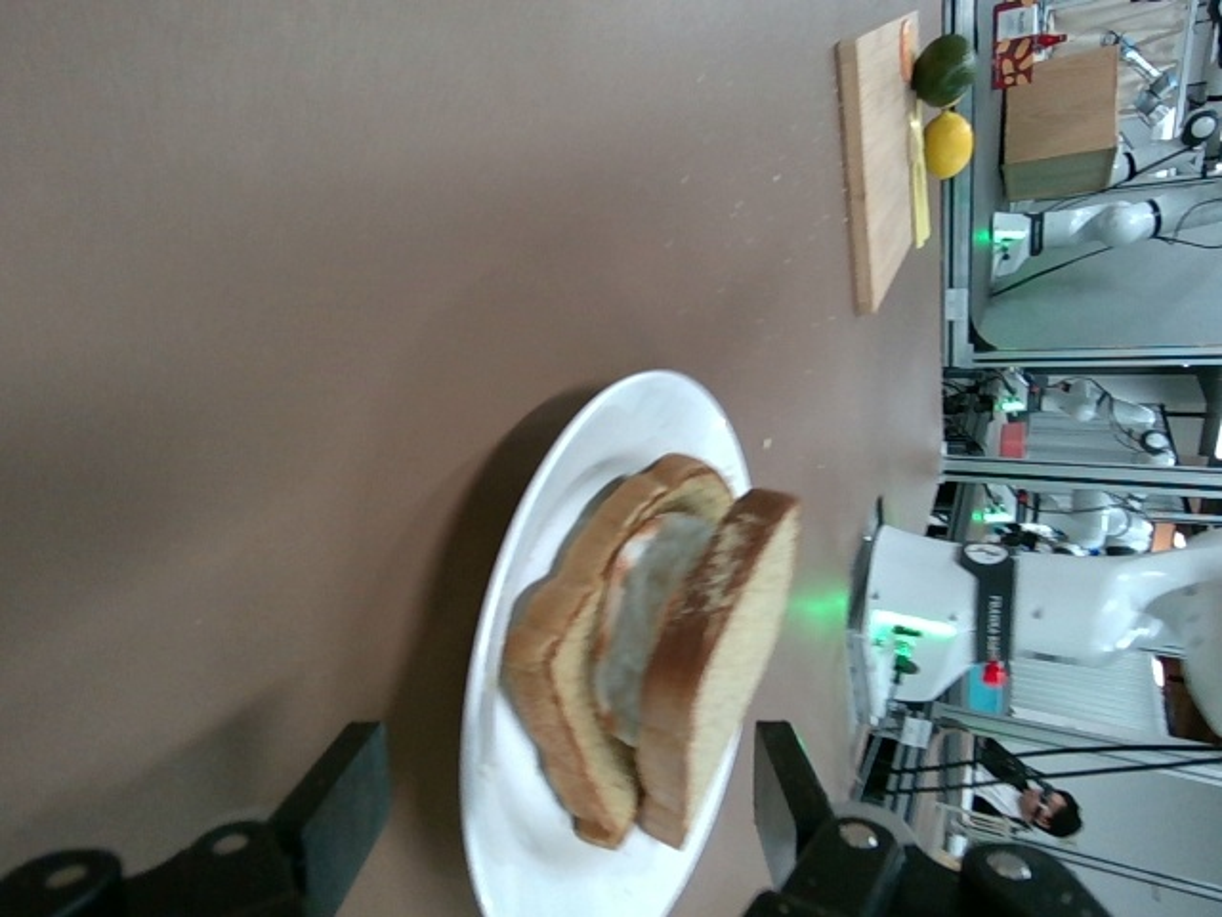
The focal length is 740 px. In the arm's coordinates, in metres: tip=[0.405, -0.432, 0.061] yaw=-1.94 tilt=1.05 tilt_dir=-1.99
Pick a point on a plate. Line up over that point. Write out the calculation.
Plate: at (531, 868)
Where the gripper would land: (358, 685)
Offset right in the picture ≈ 0.052 m
Offset up in the picture ≈ -0.082 m
Picture right, in the arm's axes = (cos(yaw), sin(yaw)) = (cos(-1.94), sin(-1.94)) = (-0.361, -0.933)
Picture up, in the arm's axes = (-sin(yaw), cos(yaw)) = (0.933, -0.361)
Move = offset right × picture right + offset up × picture up = 0.052 × (-0.361, -0.933) + (-0.082) × (0.933, -0.361) = (-0.095, -0.019) m
New position = tip + move = (0.405, -0.432) + (-0.095, -0.019) = (0.310, -0.451) m
Distance to move = √((-0.095)² + (-0.019)²) = 0.097 m
Lined up already (within 0.02 m)? 0.097 ≥ 0.02, so no
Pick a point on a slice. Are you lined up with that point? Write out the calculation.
Slice: at (728, 612)
Where the gripper would land: (358, 685)
Offset right in the picture ≈ 0.083 m
Offset up in the picture ≈ 0.006 m
Picture right, in the arm's axes = (cos(yaw), sin(yaw)) = (cos(-1.94), sin(-1.94)) = (-0.361, -0.933)
Picture up, in the arm's axes = (-sin(yaw), cos(yaw)) = (0.933, -0.361)
Move = offset right × picture right + offset up × picture up = 0.083 × (-0.361, -0.933) + 0.006 × (0.933, -0.361) = (-0.024, -0.080) m
New position = tip + move = (0.405, -0.432) + (-0.024, -0.080) = (0.381, -0.512) m
Distance to move = √((-0.024)² + (-0.080)²) = 0.084 m
Lined up (within 0.02 m)? 0.084 ≥ 0.02, so no
